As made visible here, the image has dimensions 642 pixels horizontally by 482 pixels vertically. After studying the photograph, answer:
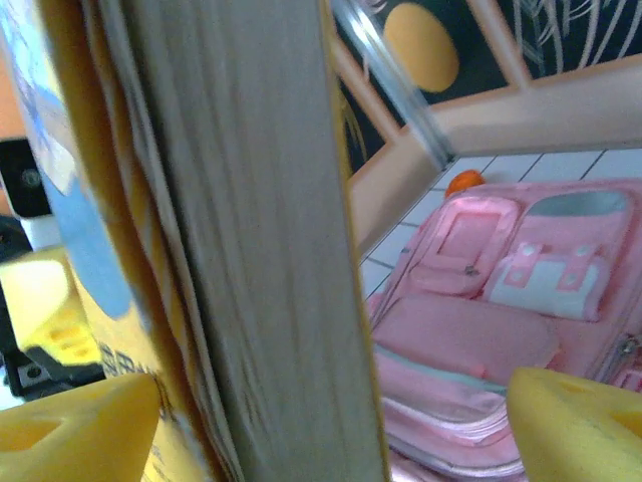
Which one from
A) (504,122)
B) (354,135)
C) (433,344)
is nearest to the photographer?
(433,344)

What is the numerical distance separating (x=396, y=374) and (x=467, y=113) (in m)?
0.585

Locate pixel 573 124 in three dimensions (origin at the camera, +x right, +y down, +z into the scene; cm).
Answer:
(39.8, -19.1, 61.9)

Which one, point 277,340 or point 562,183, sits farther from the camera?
point 562,183

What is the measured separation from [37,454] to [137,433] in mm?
28

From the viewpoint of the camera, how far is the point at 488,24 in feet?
2.000

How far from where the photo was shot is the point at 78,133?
0.209 ft

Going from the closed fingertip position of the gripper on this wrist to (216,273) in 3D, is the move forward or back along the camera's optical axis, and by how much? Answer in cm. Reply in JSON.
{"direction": "back", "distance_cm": 2.7}

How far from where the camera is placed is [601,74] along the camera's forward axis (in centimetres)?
53.6

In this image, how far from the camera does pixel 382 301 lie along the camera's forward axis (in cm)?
55.7

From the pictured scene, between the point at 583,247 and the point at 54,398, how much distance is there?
442 millimetres

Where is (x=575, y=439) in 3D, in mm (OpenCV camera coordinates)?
(44, 34, 68)

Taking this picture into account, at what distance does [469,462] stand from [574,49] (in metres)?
0.547

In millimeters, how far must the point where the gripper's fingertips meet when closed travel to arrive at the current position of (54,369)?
134

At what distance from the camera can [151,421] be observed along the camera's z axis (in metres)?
0.092

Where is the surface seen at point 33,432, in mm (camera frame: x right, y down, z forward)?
(-52, 34, 72)

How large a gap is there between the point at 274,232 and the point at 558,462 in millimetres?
68

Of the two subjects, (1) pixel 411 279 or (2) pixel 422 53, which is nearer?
(1) pixel 411 279

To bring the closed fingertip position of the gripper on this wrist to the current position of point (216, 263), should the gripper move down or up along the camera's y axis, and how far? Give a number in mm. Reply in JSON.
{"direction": "up", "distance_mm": 31}

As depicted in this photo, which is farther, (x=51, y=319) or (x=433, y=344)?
(x=433, y=344)

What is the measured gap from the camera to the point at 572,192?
1.468ft

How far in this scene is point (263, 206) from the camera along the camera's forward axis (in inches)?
2.45

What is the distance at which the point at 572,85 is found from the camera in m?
0.578

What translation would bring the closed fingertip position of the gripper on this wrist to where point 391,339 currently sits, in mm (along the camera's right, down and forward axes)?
(86, 82, 396)

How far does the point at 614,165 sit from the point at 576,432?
606 mm

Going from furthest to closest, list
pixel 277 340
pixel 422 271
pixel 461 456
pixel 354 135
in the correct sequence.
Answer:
pixel 354 135, pixel 422 271, pixel 461 456, pixel 277 340

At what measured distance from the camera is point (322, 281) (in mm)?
66
